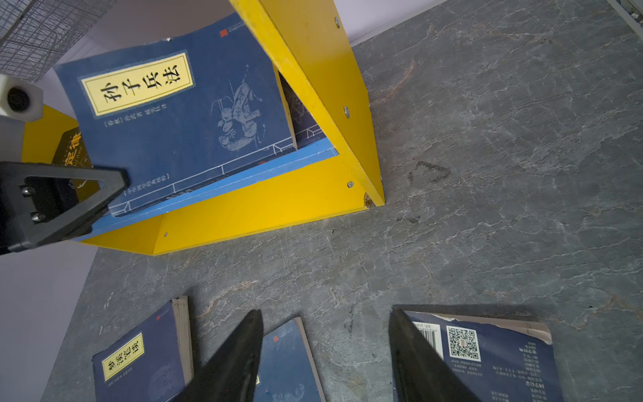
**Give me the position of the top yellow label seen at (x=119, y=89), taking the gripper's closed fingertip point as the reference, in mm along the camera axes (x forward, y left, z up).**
[108, 183, 137]

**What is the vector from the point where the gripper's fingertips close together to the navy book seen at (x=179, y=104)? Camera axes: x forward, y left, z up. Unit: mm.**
[110, 130, 126]

